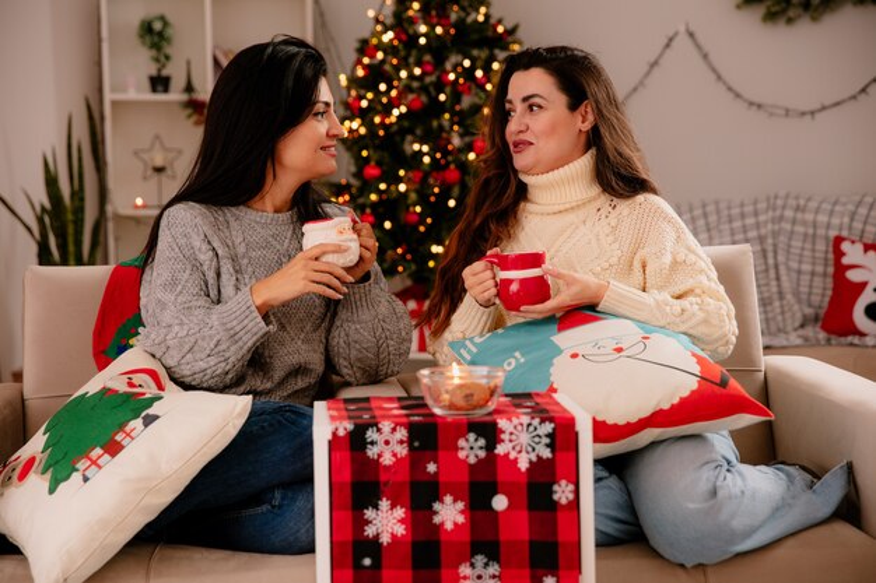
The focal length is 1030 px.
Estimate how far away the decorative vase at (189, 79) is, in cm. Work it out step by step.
Edges: (189, 59), (189, 96)
True size ≈ 16.5 cm
Size in pixels = 96 - 59 = 37 px
Depth = focal length × true size / size in pixels = 1030 × 16.5 / 37 = 459.3 cm
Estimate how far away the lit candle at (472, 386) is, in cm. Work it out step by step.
Edges: (467, 366), (467, 413)
True size ≈ 6.3 cm
Size in pixels = 413 - 366 = 47 px
Depth = focal length × true size / size in pixels = 1030 × 6.3 / 47 = 138.1 cm
